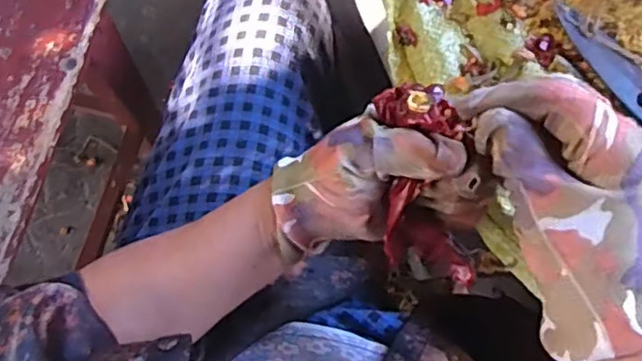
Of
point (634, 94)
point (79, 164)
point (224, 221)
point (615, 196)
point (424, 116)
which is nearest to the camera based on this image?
point (615, 196)

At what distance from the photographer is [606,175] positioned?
10.63 inches

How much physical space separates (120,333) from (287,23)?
0.262 meters

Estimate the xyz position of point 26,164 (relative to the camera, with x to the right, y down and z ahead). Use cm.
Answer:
(-22.6, -1.2, 44.2)

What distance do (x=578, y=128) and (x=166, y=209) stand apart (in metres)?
0.289

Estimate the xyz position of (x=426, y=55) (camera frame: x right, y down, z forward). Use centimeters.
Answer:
(7.0, -8.5, 42.1)

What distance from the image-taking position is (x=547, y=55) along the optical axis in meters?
0.412

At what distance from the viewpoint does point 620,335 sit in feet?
0.924

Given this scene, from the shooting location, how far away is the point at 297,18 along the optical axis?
0.476 meters

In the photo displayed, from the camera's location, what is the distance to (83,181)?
928 mm

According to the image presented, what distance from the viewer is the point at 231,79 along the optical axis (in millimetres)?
460

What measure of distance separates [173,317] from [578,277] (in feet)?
0.694

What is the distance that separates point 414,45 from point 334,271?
0.172m

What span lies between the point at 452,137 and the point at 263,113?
0.195 metres

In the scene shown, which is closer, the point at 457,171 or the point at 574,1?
the point at 457,171

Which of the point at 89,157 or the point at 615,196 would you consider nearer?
the point at 615,196

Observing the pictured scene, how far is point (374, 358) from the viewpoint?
0.410m

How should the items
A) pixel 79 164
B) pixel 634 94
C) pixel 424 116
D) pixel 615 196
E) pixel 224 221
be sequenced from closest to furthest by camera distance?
1. pixel 615 196
2. pixel 424 116
3. pixel 224 221
4. pixel 634 94
5. pixel 79 164

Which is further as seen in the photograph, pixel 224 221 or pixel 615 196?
pixel 224 221

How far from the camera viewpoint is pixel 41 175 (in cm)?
45.4

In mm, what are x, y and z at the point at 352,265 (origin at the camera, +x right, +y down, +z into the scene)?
(21, 63, 469)

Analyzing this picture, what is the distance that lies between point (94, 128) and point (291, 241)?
709 mm

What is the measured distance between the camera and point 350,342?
421 mm
